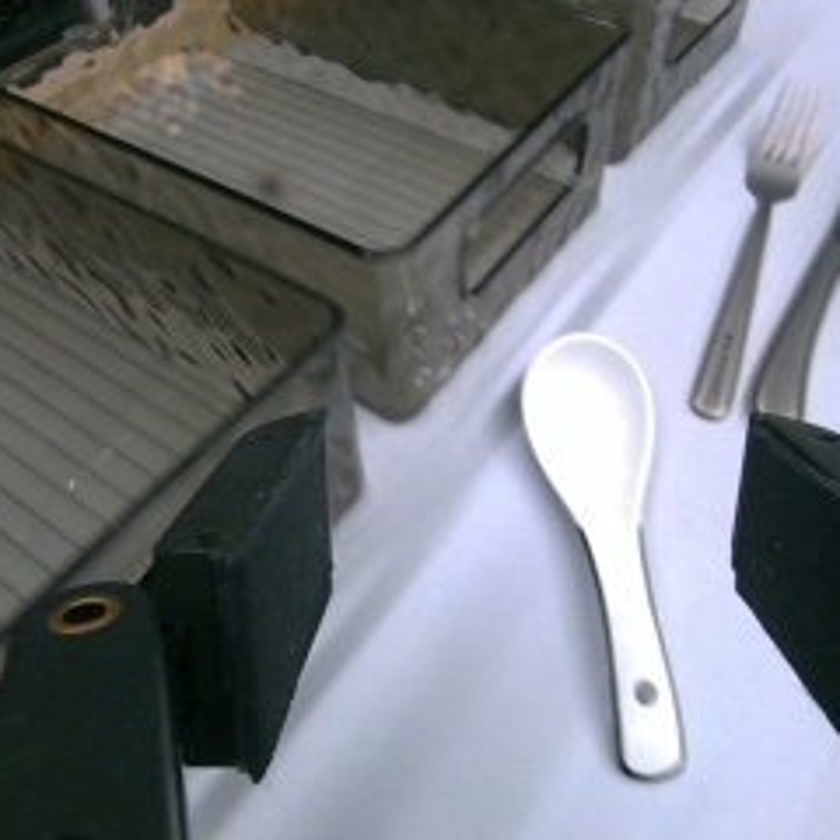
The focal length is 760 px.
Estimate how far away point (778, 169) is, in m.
0.346
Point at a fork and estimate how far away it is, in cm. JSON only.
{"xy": [782, 152], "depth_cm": 35.3}
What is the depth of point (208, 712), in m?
0.071
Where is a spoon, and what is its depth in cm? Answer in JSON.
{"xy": [586, 390], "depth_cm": 26.8}
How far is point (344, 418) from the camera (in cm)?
21.2
